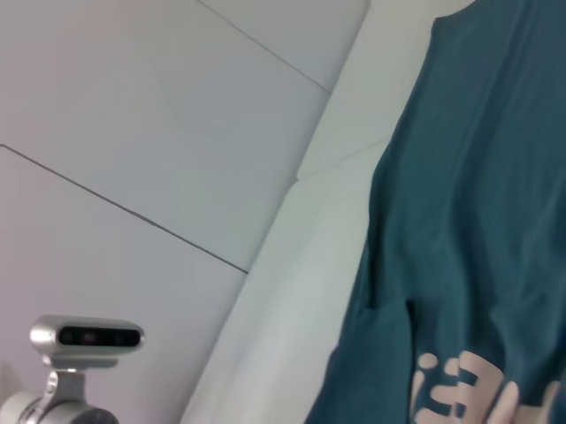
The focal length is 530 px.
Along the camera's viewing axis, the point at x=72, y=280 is 84.2 cm out.
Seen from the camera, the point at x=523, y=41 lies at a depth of 50.1 cm.
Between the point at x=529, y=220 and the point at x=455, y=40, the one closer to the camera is the point at x=529, y=220.
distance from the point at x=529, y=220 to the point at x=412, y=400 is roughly 15.3 cm
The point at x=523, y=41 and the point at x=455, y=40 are 13.1 cm apart.
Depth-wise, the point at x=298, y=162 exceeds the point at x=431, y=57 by 35.2 cm.
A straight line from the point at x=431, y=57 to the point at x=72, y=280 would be 61.7 cm long.
